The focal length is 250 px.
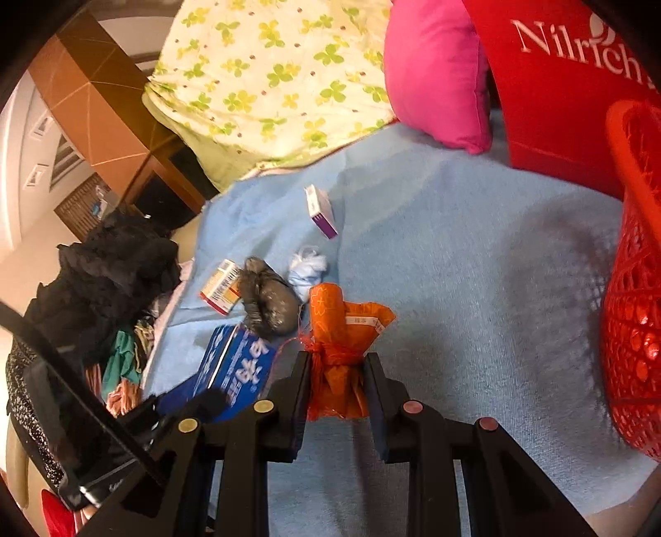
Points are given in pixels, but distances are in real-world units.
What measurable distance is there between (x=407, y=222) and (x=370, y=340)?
20.3 centimetres

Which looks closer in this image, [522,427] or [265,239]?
[522,427]

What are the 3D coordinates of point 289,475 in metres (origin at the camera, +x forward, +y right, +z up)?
(0.172, -0.038, -0.157)

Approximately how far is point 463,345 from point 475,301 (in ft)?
0.132

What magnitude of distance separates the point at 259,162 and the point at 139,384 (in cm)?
87.9

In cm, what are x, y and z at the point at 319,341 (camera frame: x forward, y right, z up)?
(11.8, -0.7, -2.4)

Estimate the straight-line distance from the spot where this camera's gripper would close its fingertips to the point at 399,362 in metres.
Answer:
0.082

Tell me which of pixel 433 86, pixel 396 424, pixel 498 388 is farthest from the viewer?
pixel 433 86

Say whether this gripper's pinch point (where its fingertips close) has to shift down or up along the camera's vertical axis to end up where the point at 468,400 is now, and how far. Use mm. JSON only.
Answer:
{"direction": "down", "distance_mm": 39}

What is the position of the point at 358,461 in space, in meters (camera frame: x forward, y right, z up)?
(0.156, 0.018, -0.125)

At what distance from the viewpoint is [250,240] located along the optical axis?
1.764ft

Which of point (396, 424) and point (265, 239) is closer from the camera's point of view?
point (396, 424)

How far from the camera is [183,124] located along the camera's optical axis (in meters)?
0.758

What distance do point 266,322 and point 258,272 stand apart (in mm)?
56

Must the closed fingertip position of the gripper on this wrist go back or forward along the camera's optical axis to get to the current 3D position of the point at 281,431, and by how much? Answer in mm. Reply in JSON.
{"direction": "back", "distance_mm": 60}

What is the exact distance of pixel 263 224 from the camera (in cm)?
55.9

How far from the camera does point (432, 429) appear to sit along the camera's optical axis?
0.064 metres

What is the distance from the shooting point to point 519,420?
0.387 feet

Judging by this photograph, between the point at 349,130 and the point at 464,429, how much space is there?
2.758 feet

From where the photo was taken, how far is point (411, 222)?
0.920 feet

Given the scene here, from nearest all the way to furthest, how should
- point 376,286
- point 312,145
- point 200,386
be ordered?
point 200,386 → point 376,286 → point 312,145

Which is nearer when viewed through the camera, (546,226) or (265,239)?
(546,226)

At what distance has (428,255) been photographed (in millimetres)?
239

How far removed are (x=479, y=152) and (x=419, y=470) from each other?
401mm

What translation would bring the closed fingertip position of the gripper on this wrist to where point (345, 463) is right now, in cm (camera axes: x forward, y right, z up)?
(3.0, 0.7, -9.3)

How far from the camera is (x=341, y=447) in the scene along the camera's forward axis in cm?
16.9

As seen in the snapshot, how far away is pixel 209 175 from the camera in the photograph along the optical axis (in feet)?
3.345
